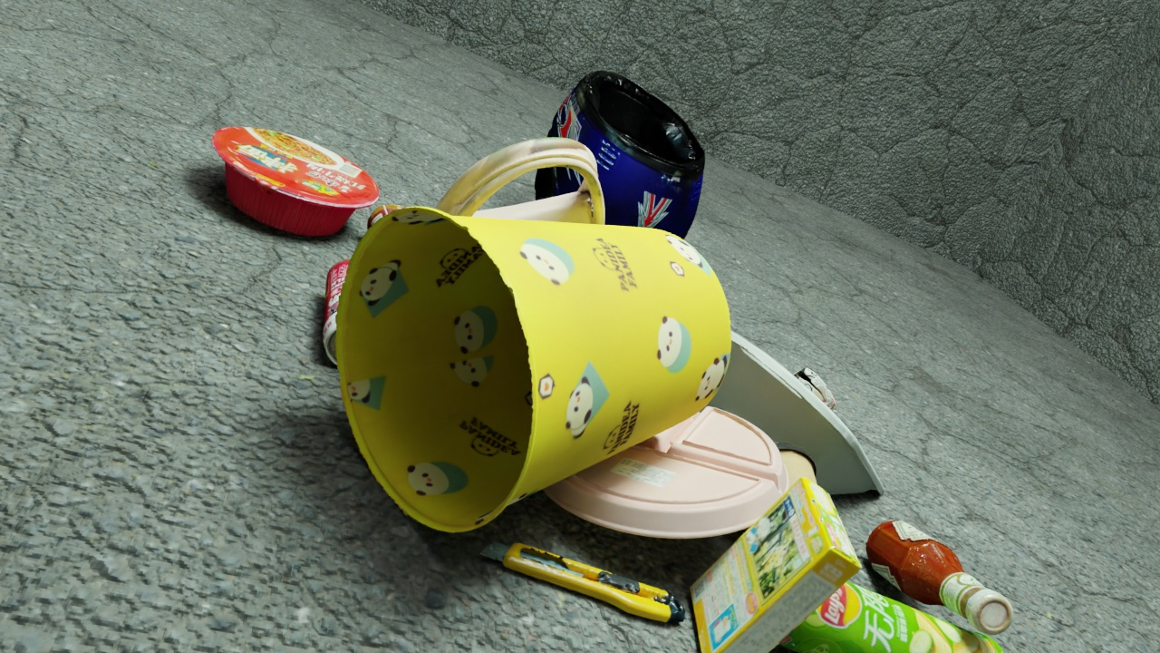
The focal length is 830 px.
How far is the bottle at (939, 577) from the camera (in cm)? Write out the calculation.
Edges: (869, 535), (1011, 621)
Real span ≈ 15.3 cm
Span in pixels = √((1011 - 869)² + (621 - 535)²) = 166 px
Distance = focal length · real span / span in pixels = 830 · 15.3 / 166 = 76.5 cm
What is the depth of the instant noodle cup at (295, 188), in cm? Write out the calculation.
Edges: (212, 140), (378, 196)
Real span ≈ 20.7 cm
Span in pixels = √((378 - 212)² + (196 - 140)²) = 175 px
Distance = focal length · real span / span in pixels = 830 · 20.7 / 175 = 98.2 cm
